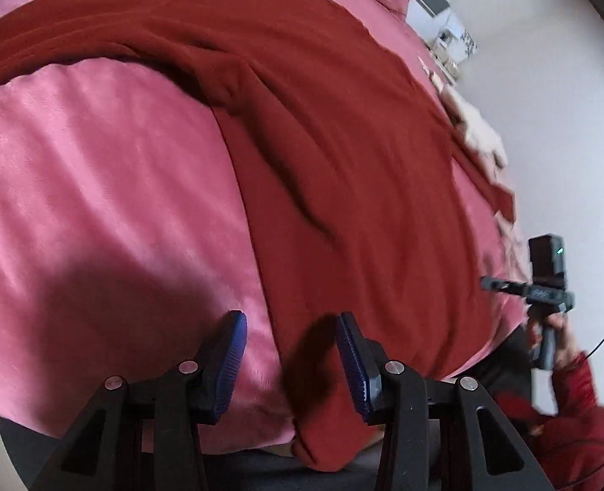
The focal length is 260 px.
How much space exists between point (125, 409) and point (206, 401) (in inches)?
0.96

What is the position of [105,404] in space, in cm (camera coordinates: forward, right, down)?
(4.5, -5.3, 4.3)

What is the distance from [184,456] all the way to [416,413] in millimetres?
56

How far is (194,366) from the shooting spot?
2.63 inches

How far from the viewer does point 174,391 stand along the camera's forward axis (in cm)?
5.6

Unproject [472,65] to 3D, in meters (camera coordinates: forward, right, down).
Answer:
(1.508, 1.530, -1.604)

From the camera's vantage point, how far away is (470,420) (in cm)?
4.7

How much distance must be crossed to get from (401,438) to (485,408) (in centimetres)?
3.1

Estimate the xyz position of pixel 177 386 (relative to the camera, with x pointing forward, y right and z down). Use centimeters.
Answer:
(5.8, -3.4, 3.9)

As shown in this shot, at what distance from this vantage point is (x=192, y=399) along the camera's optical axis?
0.187 feet

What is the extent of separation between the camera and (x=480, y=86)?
1.478 metres

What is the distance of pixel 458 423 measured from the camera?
0.164 ft

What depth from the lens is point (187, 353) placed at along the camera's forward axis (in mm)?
87

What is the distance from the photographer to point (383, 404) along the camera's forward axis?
61mm

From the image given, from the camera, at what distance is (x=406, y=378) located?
0.066 meters
